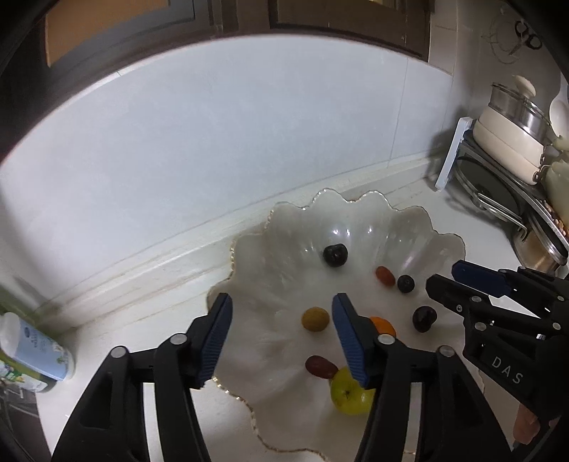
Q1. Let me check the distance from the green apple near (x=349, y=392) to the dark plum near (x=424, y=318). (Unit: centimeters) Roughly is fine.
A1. 12 cm.

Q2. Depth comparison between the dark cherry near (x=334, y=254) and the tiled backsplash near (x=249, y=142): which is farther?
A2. The dark cherry.

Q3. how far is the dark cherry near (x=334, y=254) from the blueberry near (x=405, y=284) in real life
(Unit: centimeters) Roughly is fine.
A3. 9 cm.

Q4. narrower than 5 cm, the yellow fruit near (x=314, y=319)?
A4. Yes.

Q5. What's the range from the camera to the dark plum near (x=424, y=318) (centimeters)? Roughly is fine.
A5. 18 cm.

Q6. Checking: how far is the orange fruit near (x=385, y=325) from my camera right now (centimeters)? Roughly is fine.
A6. 17 cm.

